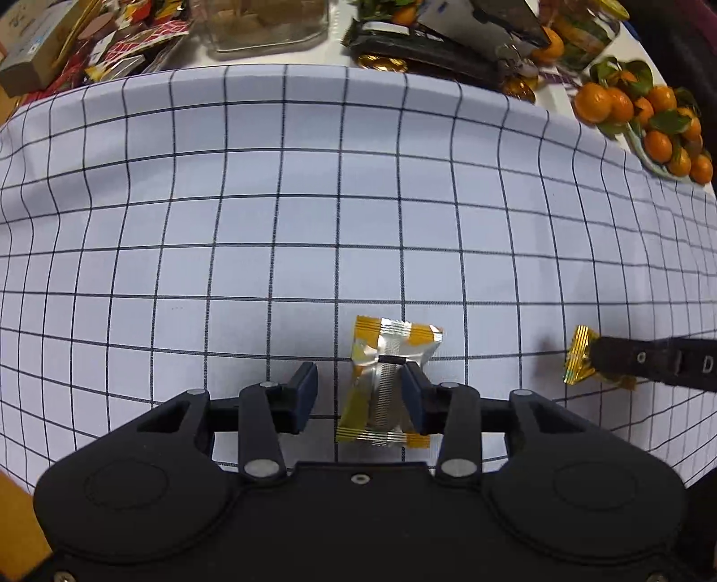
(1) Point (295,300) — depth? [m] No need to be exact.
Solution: The camera is 0.20 m from point (295,300).
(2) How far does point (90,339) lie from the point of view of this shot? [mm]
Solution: Point (90,339) sits about 183 mm away.
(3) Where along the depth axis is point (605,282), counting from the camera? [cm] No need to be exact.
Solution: That's 22 cm.
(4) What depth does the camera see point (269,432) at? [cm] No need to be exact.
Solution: It's roughly 7 cm from the lens.
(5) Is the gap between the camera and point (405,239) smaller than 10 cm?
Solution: no
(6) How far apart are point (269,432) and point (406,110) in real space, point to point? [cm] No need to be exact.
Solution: It comes to 22 cm.
